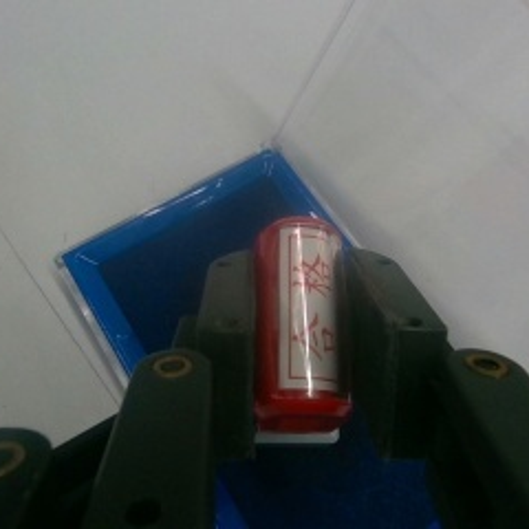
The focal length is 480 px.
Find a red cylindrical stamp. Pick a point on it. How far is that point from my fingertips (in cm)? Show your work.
Where the fingertips would meet: pixel (294, 291), depth ≈ 11.2 cm
Red cylindrical stamp: pixel (300, 395), depth ≈ 8.3 cm
Ahead = object depth − fingertip depth = 8.3 − 11.2 = -2.9 cm
Right of the fingertips ≈ -0.1 cm
Down from the fingertips ≈ 1.6 cm
Total distance = √(ahead² + right² + down²) = √((-2.9)² + (-0.1)² + 1.6²) = 3.3 cm
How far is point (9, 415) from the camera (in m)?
0.147
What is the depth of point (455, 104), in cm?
20.9
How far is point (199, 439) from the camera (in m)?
0.056
